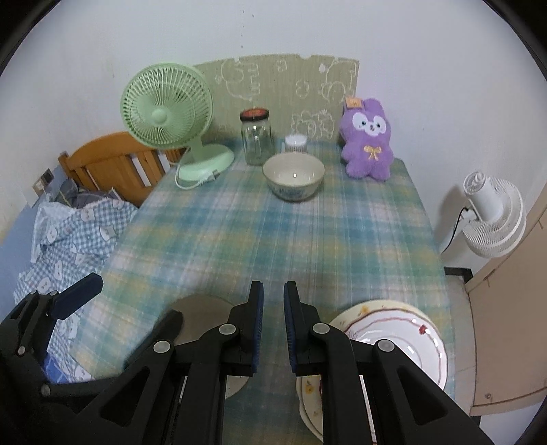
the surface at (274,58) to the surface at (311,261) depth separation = 57 mm
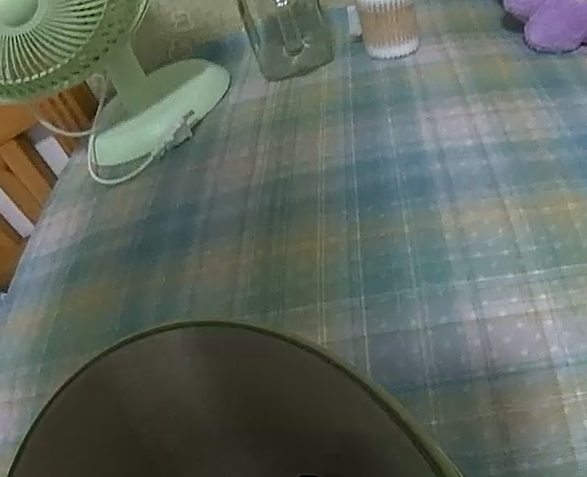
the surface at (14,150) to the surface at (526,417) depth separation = 475 mm
